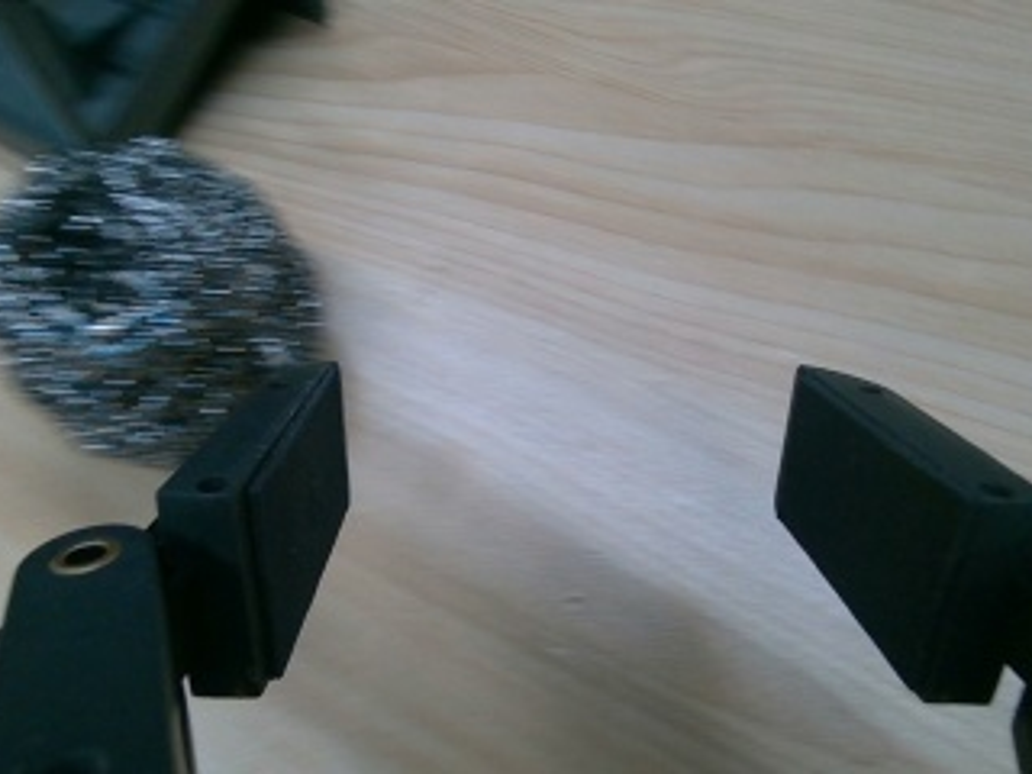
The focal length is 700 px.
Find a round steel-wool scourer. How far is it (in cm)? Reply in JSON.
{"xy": [137, 275], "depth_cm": 12.6}
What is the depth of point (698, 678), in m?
0.123
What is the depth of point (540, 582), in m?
0.133
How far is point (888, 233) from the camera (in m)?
0.171
